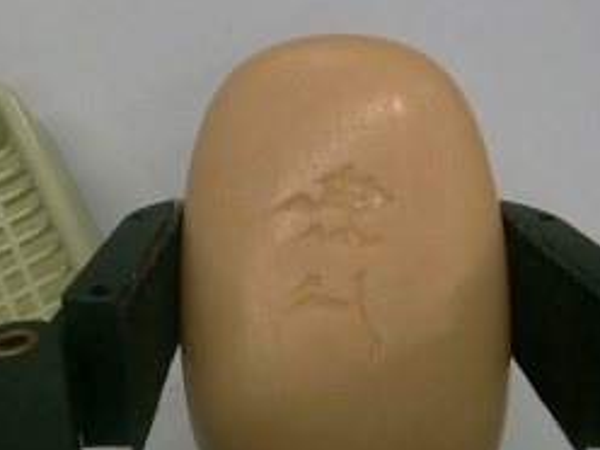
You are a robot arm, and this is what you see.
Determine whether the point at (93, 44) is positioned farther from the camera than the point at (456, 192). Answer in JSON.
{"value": true}
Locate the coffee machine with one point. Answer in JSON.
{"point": null}
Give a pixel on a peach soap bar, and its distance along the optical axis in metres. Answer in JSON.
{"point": [347, 269], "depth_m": 0.078}
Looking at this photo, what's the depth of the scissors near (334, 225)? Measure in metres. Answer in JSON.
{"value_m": null}
